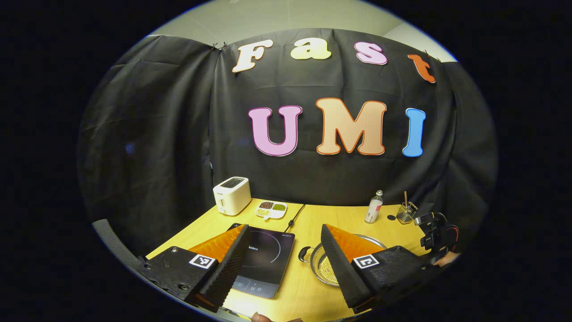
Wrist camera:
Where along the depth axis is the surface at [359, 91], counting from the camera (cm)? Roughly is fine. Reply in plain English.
Roughly 55 centimeters from the viewpoint.
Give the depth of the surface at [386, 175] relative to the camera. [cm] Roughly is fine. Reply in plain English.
About 62 centimeters.
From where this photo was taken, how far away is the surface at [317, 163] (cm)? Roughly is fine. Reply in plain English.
Approximately 72 centimeters.
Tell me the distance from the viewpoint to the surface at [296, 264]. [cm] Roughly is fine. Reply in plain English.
Maybe 36 centimeters.
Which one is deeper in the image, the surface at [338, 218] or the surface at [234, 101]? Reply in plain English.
The surface at [234, 101], it's more distant.
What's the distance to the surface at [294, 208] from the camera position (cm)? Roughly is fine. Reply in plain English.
Its depth is about 75 centimeters.
